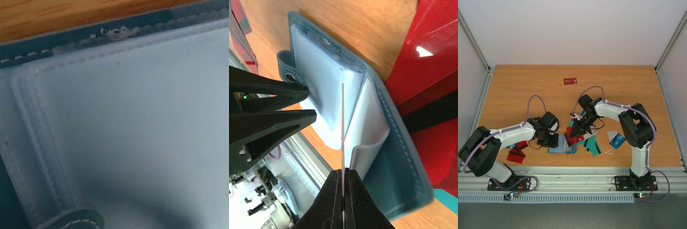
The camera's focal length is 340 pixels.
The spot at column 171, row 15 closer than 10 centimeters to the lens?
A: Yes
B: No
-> A
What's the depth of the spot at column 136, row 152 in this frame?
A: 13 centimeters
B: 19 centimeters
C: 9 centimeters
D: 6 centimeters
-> C
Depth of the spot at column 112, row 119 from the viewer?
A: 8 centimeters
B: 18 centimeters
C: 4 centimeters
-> A
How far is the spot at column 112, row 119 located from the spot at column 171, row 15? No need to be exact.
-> 3 centimeters.
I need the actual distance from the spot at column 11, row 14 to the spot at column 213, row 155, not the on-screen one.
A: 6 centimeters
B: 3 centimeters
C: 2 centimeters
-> A
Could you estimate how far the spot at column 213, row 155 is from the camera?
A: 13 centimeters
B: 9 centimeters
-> B
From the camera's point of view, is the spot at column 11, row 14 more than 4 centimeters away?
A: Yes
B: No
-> A
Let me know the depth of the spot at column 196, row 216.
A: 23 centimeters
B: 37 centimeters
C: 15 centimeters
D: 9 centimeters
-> D
